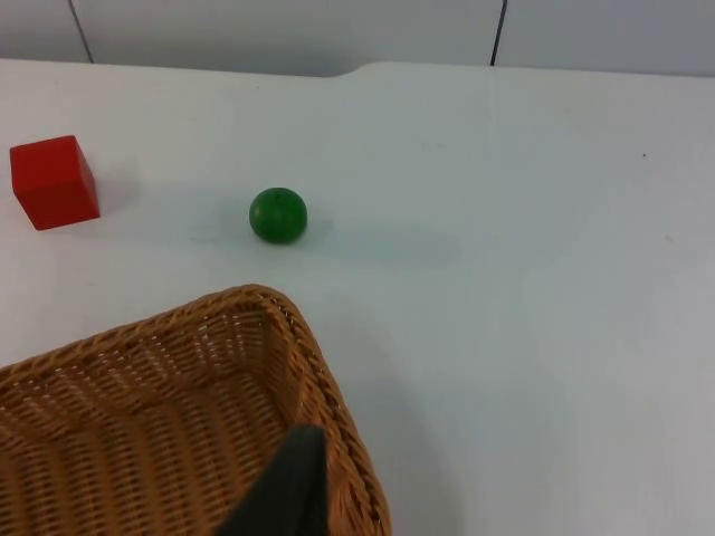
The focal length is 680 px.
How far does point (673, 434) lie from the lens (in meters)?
0.453

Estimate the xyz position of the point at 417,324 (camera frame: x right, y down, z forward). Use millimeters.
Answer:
(45, 28, 500)

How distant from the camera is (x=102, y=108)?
2.065ft

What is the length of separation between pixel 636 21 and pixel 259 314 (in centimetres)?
45.2

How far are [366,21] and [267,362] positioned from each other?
36.4cm

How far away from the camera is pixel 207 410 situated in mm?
445

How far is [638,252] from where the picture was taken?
0.541 metres

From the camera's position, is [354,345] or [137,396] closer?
[137,396]

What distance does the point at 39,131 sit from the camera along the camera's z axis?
0.612 metres

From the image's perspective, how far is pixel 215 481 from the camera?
0.418 m

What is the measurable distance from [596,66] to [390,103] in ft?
0.676

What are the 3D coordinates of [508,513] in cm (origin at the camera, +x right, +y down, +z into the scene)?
(9.4, 13.9, 42.2)

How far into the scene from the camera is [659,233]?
55.3 centimetres

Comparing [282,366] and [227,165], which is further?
[227,165]

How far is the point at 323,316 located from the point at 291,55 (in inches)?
12.30

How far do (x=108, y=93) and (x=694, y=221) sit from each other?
1.737ft

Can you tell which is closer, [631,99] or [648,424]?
[648,424]

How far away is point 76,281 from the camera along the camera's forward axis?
51.7 cm

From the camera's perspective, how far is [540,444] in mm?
448

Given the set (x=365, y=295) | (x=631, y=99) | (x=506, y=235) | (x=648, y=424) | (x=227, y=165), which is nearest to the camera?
(x=648, y=424)

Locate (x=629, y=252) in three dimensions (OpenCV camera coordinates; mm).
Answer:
(216, -27, 541)

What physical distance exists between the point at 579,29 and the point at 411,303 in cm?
32.5

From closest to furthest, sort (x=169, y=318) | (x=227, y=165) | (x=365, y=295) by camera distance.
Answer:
(x=169, y=318) → (x=365, y=295) → (x=227, y=165)
